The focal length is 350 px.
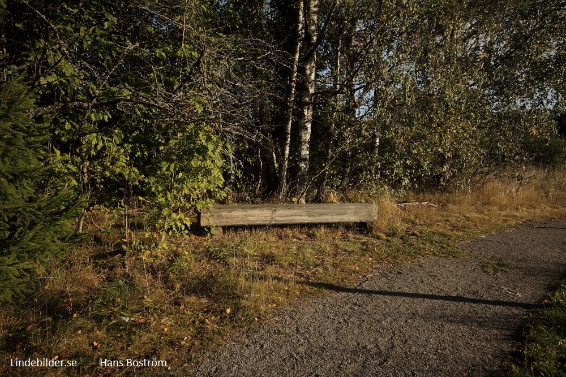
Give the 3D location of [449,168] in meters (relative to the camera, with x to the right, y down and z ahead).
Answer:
(5.55, -0.66, 11.73)

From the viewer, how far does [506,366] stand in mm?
3170

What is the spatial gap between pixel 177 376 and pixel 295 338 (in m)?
1.21

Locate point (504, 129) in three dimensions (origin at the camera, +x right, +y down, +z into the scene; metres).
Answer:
(7.68, -2.05, 12.23)

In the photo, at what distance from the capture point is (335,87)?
8836mm

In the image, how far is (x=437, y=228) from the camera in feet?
27.4

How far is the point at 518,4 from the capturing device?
40.0 ft

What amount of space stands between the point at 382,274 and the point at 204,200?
3203 mm

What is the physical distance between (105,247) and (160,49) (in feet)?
11.6

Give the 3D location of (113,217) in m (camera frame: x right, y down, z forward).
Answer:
(-2.99, 0.51, 6.20)

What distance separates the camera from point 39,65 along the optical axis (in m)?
5.04

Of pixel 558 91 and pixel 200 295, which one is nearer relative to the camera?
pixel 200 295

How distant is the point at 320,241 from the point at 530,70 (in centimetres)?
1079

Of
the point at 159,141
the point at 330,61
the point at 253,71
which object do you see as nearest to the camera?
the point at 159,141

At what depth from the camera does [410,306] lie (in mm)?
4410

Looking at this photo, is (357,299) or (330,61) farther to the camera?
(330,61)

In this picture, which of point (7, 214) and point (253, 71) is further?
point (253, 71)

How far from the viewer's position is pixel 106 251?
18.9ft

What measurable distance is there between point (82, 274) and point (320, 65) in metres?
8.55

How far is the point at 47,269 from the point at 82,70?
3039mm

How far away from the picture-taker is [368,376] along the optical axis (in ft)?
10.0

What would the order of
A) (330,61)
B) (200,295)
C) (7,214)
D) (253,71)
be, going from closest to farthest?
1. (7,214)
2. (200,295)
3. (253,71)
4. (330,61)

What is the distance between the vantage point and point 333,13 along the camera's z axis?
8.68 meters
